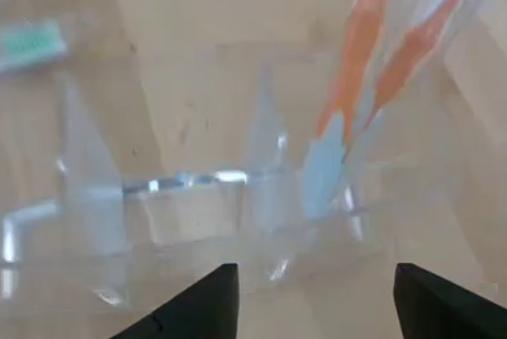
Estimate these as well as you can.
To get the tool pointing straight at the toothbrush at 31,43, which way do I go and by how much? Answer in cm. -> 14.4 cm left, 6.2 cm up
Would the toothbrush at 31,43 remain out ahead of the end effector after it moves 7 cm forward? (Y/N) -> Y
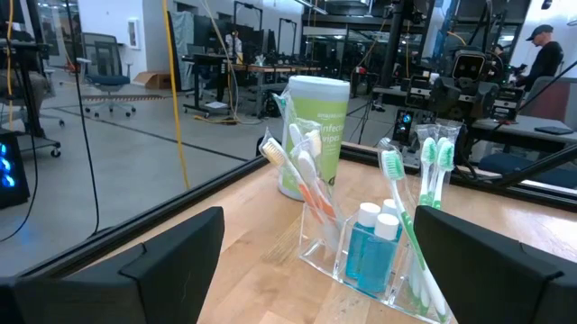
To get the tool pointing straight at the white cap at 388,220, which way do I go and by how much? Answer in cm. -> 9.0 cm right, 10.3 cm down
Would the small blue bottle at 370,211 remain out ahead of the end effector after it moves 30 cm forward? (Y/N) -> N
